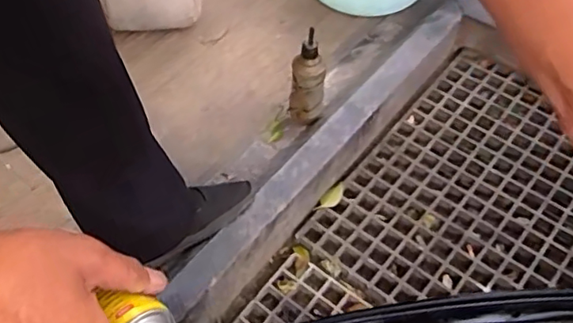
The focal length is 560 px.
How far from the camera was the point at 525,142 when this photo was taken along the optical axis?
3.904ft

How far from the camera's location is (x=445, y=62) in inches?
52.28

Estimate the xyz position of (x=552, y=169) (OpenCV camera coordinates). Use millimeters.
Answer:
(513, 17, 1144)

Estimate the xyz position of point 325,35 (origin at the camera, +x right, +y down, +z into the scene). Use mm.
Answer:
(86, -288, 1304)

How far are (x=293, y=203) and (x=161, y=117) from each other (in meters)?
0.346

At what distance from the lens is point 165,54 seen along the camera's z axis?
49.40 inches

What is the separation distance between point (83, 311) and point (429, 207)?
2.781 ft

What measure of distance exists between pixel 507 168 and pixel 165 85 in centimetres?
70.8

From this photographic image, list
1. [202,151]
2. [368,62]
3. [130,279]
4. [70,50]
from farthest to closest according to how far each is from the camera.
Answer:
[368,62] > [202,151] > [70,50] > [130,279]

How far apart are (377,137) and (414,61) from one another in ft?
0.553

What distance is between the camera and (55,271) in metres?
0.353

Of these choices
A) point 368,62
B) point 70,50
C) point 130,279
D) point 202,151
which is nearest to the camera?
point 130,279

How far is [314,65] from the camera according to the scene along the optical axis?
1032 millimetres

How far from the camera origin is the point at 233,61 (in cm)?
122.2

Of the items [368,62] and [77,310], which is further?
[368,62]

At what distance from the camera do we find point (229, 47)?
1.246 m

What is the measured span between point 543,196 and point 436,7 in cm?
47.2

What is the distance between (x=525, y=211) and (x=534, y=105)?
0.847 ft

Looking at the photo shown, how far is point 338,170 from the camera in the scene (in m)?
1.123

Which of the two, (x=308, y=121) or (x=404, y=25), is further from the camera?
(x=404, y=25)

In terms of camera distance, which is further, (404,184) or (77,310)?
(404,184)

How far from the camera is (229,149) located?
3.574 ft

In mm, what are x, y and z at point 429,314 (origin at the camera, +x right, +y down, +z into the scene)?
(102, 111, 416)
